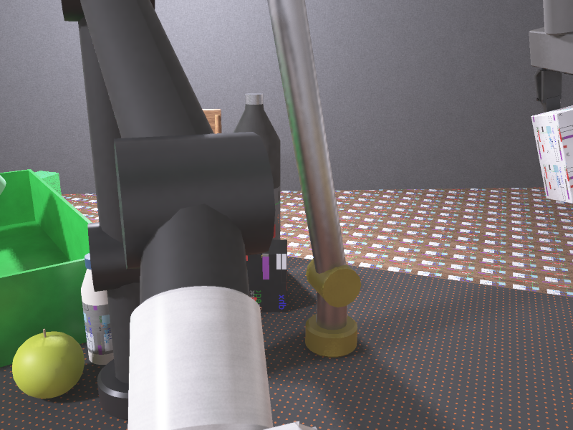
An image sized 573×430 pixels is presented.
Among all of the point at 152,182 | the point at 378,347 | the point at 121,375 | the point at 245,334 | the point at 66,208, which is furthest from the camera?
the point at 66,208

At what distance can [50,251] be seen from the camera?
1.090 metres

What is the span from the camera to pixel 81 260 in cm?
74.1

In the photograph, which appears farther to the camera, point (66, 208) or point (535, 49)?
point (66, 208)

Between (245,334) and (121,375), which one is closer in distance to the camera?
(245,334)

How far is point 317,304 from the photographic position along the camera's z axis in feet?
2.439

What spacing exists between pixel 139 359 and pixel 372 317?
2.064ft

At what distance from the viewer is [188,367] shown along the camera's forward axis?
23.9 centimetres

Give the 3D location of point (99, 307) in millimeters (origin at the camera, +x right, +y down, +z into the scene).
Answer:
(-233, 114, 696)

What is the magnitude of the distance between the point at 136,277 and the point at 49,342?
0.497ft

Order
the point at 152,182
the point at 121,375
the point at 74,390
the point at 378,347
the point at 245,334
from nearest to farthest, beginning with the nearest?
1. the point at 245,334
2. the point at 152,182
3. the point at 121,375
4. the point at 74,390
5. the point at 378,347

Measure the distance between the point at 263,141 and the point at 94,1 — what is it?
49.4 cm

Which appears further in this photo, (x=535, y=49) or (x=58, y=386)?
(x=535, y=49)

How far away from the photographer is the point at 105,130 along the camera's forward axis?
20.97 inches

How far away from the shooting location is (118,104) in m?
0.362

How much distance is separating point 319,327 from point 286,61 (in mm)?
345

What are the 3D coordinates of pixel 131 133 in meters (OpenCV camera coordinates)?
(-0.093, -0.049, 0.336)

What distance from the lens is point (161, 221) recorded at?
0.285m

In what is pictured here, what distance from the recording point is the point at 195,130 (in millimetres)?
327

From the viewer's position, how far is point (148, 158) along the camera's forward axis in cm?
28.9

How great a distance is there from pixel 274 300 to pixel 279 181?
221mm

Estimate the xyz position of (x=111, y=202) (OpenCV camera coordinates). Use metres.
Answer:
(-0.174, -0.012, 0.557)

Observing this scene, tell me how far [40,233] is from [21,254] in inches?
4.84
